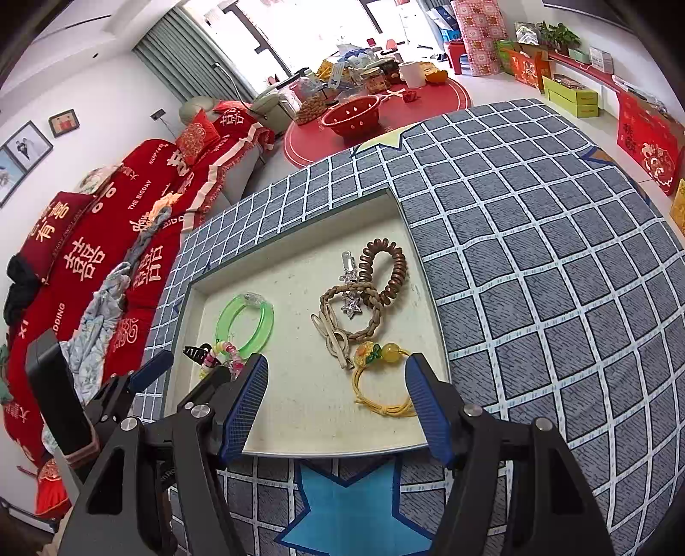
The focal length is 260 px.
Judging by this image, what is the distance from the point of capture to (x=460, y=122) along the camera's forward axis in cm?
28.7

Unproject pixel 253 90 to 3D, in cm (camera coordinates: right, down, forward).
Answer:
(-98.9, -245.5, 238.2)

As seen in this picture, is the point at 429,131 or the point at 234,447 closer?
the point at 234,447

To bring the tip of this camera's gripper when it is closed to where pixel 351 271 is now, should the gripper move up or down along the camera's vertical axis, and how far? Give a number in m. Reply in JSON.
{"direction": "up", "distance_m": 0.054}

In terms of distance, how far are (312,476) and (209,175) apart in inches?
62.02

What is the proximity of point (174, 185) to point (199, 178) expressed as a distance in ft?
1.64

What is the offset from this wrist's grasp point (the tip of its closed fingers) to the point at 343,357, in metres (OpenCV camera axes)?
(0.005, 0.011, 0.060)

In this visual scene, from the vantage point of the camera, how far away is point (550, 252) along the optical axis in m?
0.16

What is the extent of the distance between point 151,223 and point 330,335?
156.9 centimetres

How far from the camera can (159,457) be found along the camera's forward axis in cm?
6.0

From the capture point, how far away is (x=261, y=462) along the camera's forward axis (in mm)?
185

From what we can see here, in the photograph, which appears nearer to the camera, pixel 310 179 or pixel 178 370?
pixel 178 370

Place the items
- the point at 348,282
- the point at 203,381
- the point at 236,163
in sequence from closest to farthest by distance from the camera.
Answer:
1. the point at 203,381
2. the point at 348,282
3. the point at 236,163

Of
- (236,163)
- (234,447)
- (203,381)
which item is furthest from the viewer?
(236,163)

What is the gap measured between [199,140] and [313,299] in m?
2.15

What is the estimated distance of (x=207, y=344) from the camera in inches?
10.83

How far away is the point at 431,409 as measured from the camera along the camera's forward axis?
8.1 cm

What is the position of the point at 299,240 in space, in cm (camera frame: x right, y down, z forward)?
(-3.8, -5.5, 27.3)

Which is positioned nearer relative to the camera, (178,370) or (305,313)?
(305,313)

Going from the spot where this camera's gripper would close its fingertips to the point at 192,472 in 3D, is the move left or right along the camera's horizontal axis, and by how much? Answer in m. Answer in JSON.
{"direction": "left", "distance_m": 0.037}

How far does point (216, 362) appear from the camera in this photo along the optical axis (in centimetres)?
25.7

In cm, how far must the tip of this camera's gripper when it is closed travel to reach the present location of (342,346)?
7.6

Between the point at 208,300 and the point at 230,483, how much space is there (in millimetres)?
244

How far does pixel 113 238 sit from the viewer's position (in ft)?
3.77

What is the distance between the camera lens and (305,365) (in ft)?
0.69

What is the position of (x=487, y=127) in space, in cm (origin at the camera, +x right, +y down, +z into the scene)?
(20.5, -22.2, 25.8)

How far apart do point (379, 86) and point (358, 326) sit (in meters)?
1.00
